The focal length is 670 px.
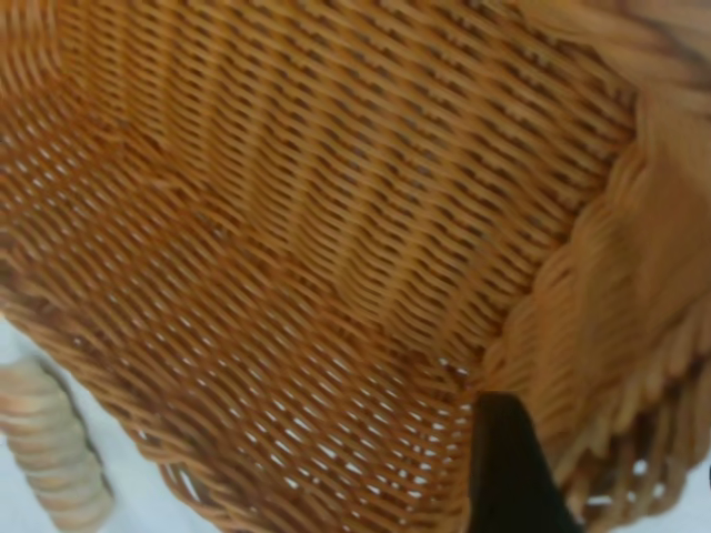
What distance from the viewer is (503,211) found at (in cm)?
20.5

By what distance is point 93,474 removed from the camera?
49.7 centimetres

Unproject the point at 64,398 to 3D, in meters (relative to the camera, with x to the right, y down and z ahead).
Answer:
(-0.199, 0.088, 0.476)

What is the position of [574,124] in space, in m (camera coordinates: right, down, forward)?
(0.060, -0.040, 0.182)

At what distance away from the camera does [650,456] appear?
11.0 cm

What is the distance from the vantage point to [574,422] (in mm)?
127

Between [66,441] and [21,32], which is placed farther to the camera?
[66,441]

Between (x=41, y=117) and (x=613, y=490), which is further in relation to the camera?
(x=41, y=117)

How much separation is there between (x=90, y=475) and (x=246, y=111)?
356 mm

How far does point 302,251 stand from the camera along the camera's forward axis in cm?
26.1

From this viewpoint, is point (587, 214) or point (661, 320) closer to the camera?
point (661, 320)

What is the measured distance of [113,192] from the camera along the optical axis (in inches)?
10.99

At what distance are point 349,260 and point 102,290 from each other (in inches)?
3.66

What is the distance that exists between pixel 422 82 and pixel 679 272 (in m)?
0.110

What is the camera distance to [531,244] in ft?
0.670

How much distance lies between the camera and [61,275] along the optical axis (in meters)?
0.255

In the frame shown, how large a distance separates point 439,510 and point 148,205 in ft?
0.538
